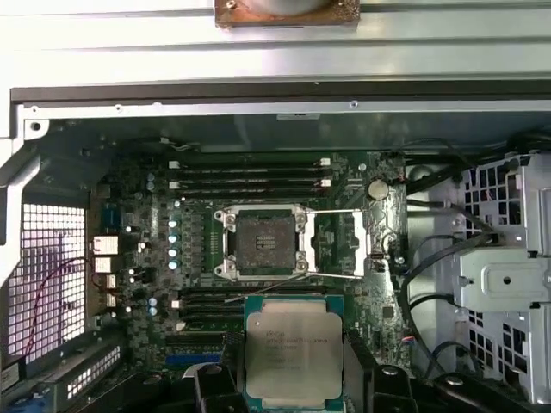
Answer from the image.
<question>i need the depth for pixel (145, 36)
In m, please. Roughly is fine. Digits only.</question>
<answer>0.38</answer>
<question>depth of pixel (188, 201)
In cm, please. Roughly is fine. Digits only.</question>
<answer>35</answer>
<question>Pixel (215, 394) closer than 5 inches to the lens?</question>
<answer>yes</answer>
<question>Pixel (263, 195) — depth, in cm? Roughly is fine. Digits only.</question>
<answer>35</answer>
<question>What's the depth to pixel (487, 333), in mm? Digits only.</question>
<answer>316</answer>
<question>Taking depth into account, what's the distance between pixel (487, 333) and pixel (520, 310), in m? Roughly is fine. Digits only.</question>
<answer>0.07</answer>
